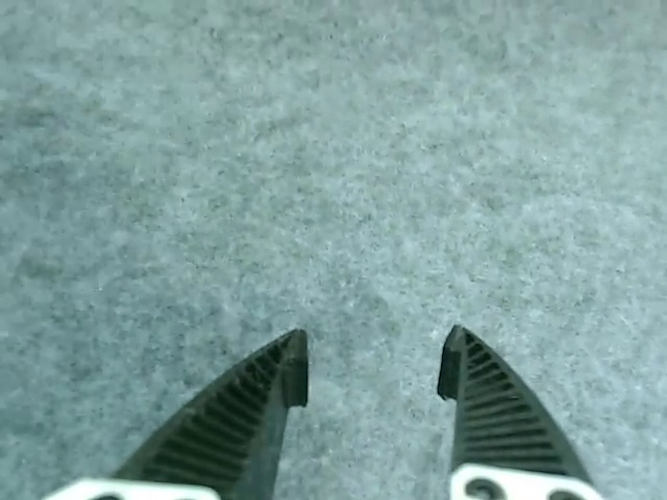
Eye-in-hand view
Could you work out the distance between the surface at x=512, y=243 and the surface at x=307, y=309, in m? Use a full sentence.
The estimated distance from the surface at x=307, y=309 to the surface at x=512, y=243 is 0.077 metres.
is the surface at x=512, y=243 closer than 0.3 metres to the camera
Yep.
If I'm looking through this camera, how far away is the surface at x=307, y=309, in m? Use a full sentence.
As far as I can tell, the surface at x=307, y=309 is 0.154 metres from the camera.
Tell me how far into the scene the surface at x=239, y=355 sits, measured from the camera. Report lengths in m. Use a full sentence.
The camera is separated from the surface at x=239, y=355 by 0.147 metres.
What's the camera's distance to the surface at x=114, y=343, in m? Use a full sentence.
The surface at x=114, y=343 sits 0.144 metres from the camera.
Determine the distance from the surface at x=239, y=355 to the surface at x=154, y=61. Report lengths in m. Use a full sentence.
The straight-line distance between the surface at x=239, y=355 and the surface at x=154, y=61 is 0.111 metres.
